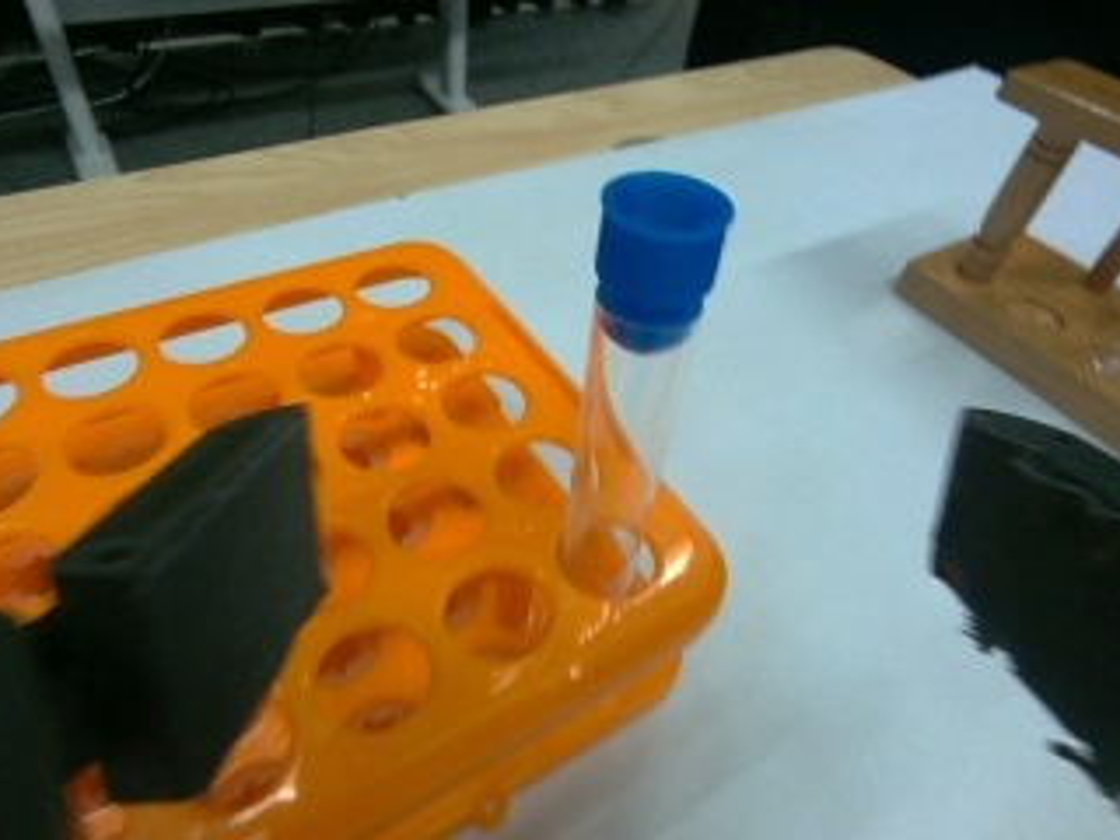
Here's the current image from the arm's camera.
(1) Which one is less deep in the scene, the blue cap located at x=659, y=257 or the orange rack located at x=393, y=435?
Solution: The blue cap
(2) How about the blue cap located at x=659, y=257, does it exceed 3 cm across?
Solution: Nope
